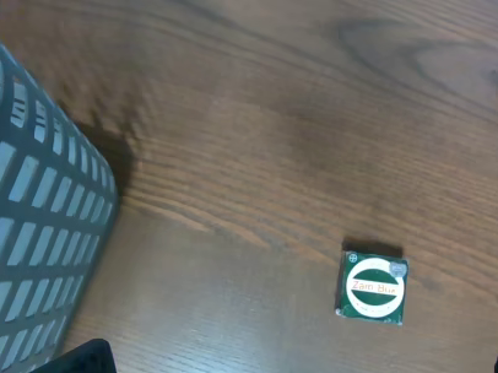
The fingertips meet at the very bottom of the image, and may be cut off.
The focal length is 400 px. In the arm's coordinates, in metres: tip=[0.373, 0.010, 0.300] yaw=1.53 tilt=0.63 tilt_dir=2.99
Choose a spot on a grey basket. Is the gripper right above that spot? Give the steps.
Grey basket: pixel (11, 190)
Where the gripper would land: (273, 307)
Gap right in the picture ≈ -0.142 m
Gap up in the picture ≈ 0.066 m
Picture right, in the arm's axes = (cos(yaw), sin(yaw)) = (cos(1.53), sin(1.53)) = (0.041, 0.999)
Picture up, in the arm's axes = (-sin(yaw), cos(yaw)) = (-0.999, 0.041)
Move = gap right × picture right + gap up × picture up = -0.142 × (0.041, 0.999) + 0.066 × (-0.999, 0.041) = (-0.072, -0.139) m
Goal = tip + move = (0.373, 0.010) + (-0.072, -0.139) = (0.301, -0.129) m
Distance to move = √((-0.072)² + (-0.139)²) = 0.157 m
Lined up (within 0.02 m)? 0.157 ≥ 0.02, so no
